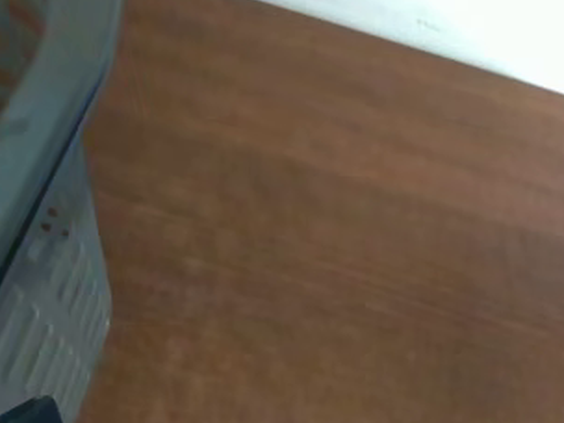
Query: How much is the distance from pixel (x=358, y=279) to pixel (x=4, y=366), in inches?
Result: Straight line: 10.4 in.
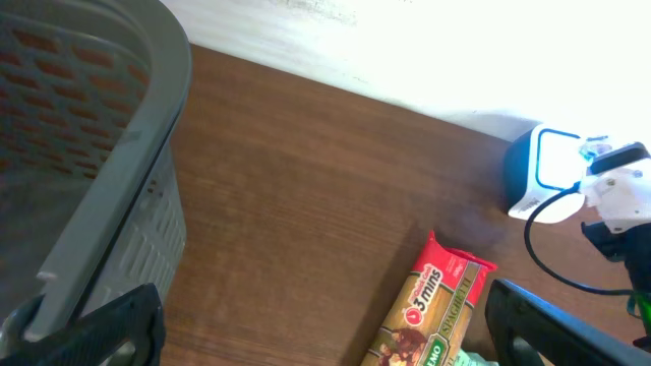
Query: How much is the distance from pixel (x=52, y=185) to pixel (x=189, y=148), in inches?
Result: Straight line: 6.3 in.
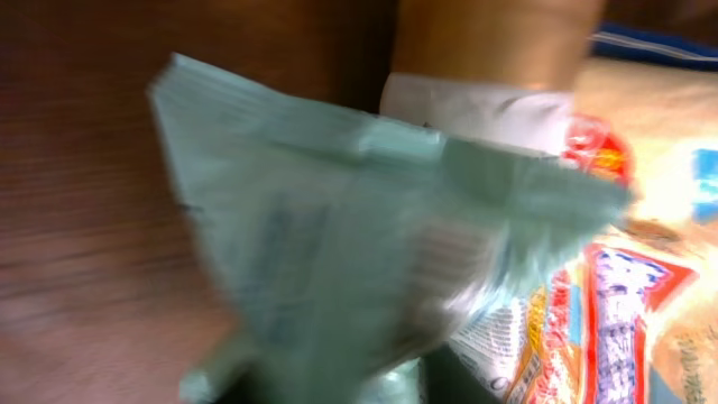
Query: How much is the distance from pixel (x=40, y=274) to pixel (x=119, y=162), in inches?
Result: Straight line: 2.0 in.
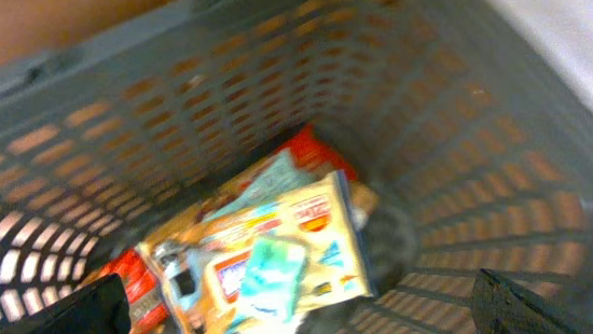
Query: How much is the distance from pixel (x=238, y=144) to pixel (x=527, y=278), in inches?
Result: Straight line: 11.4 in.
